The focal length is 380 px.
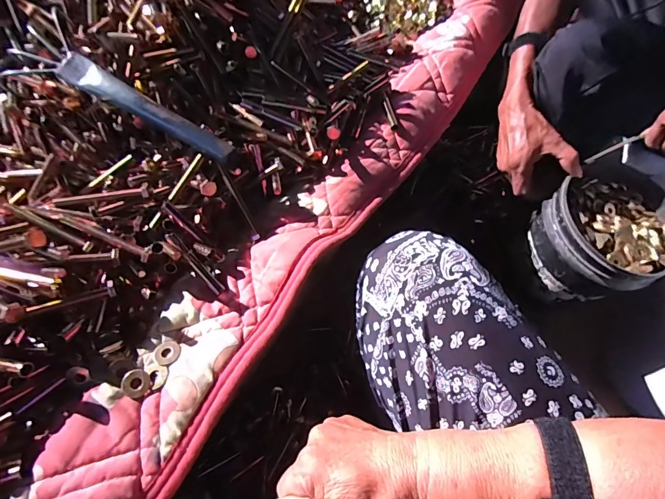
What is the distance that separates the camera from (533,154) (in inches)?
20.93

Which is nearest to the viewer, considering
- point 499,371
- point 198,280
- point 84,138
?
point 499,371

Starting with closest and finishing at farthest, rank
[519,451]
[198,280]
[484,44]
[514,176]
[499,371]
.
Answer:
[519,451] → [499,371] → [198,280] → [514,176] → [484,44]

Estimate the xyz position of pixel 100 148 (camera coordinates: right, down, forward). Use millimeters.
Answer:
(-275, -119, 448)

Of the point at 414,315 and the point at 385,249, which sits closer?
the point at 414,315

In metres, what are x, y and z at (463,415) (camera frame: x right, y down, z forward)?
(0.107, 0.136, 0.310)

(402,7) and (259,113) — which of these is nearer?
(259,113)

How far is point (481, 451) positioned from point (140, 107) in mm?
456

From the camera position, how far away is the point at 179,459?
12.81 inches

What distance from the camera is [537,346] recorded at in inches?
12.60

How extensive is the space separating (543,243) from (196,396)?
49.5 centimetres

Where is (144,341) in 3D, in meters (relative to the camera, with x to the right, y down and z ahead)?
(-0.189, 0.092, 0.380)

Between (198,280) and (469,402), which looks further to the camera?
(198,280)

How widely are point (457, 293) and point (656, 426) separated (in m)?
0.15

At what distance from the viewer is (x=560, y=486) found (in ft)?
0.74

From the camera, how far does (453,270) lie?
33.3 centimetres

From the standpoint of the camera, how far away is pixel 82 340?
0.36 meters

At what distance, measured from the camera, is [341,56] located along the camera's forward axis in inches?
22.26

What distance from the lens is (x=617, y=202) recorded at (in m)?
0.57

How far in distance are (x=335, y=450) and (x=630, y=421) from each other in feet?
0.62

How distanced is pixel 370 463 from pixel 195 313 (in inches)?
9.24

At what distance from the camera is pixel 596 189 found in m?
0.57

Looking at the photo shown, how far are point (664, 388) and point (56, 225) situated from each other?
85.7cm
